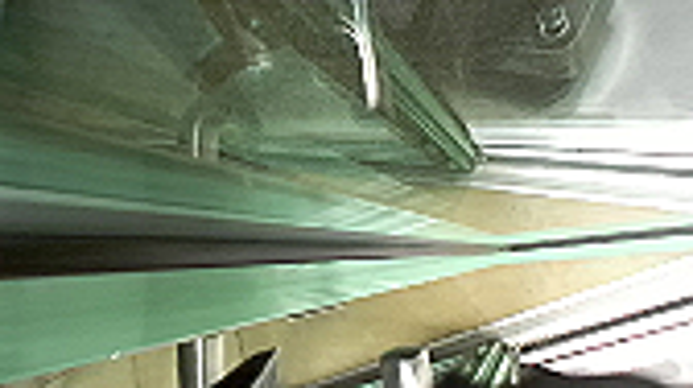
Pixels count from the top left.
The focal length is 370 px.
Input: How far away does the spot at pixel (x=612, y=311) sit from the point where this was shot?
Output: about 35.7 in
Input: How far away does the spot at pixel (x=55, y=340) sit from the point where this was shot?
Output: about 3.1 in
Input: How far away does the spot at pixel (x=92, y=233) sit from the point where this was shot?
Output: about 3.6 in
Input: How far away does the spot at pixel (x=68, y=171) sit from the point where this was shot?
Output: about 3.7 in
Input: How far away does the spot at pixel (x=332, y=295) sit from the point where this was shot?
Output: about 7.5 in
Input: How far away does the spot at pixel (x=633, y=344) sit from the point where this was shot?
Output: about 34.4 in
